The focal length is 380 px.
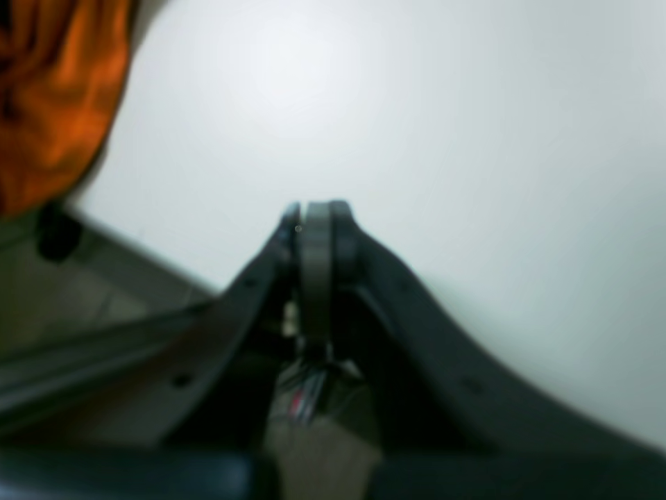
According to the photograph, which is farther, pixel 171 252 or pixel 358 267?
pixel 171 252

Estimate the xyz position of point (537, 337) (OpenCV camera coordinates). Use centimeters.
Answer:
(7.0, 3.0, 13.2)

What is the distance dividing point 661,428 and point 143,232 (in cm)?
21.8

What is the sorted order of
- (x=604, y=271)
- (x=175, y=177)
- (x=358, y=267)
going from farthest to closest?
1. (x=175, y=177)
2. (x=604, y=271)
3. (x=358, y=267)

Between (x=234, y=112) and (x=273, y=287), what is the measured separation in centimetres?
10.8

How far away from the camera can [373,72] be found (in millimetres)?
144

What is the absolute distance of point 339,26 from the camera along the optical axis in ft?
0.484

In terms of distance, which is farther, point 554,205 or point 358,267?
point 554,205

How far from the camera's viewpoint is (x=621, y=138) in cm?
12.0

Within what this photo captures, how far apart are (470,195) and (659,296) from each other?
0.065 m

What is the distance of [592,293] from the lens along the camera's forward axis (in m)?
0.125

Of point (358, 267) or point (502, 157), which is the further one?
point (502, 157)

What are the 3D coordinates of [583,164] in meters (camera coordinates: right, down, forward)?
(0.080, -0.028, 0.124)

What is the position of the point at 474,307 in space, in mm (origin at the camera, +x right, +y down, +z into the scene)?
(51, 21, 138)

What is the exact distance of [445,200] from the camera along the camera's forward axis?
0.138 metres

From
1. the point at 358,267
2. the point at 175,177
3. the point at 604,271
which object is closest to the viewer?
the point at 358,267

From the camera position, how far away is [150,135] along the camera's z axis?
0.181 metres

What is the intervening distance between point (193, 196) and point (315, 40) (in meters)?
0.085

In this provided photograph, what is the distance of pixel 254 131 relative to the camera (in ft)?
0.531

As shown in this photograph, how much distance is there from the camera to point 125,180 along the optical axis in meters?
0.188

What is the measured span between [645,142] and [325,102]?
10.7 cm

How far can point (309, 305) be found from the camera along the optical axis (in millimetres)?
93

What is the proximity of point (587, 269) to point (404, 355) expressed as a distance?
3.61 inches
